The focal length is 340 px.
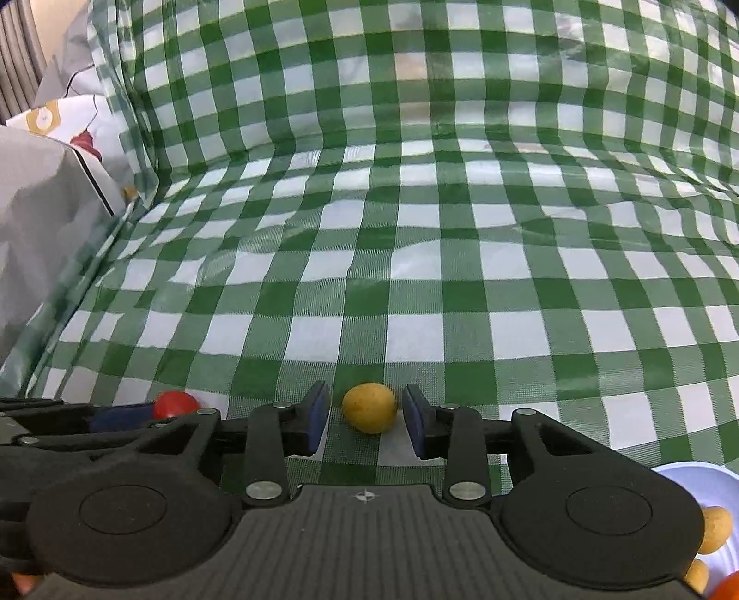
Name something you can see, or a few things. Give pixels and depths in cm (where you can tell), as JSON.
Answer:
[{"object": "pale blue plate", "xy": [693, 480]}, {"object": "green-and-white checked cloth", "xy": [415, 276], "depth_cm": 22.4}, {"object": "yellow fruit", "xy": [369, 406], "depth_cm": 16.1}]

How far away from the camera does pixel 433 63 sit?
291mm

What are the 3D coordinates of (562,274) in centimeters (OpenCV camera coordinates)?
(13.2, -2.3, 20.6)

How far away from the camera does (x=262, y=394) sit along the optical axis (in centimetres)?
18.8

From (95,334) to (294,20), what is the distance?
36.2cm

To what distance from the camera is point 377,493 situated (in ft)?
0.184

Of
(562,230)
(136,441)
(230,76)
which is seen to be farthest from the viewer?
(230,76)

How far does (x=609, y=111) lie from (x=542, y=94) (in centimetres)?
9.2

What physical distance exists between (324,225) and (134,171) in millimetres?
282

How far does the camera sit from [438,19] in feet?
0.840

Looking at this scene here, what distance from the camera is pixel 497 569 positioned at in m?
0.036

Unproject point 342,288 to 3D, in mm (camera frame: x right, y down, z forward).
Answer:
(-16, -14, 227)

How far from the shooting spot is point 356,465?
6.27 inches

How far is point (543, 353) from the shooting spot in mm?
175

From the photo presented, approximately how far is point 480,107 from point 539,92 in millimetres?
73

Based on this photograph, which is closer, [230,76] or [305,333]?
[305,333]

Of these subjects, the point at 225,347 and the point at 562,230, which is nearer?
the point at 225,347

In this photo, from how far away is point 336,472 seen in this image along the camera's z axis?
0.157m
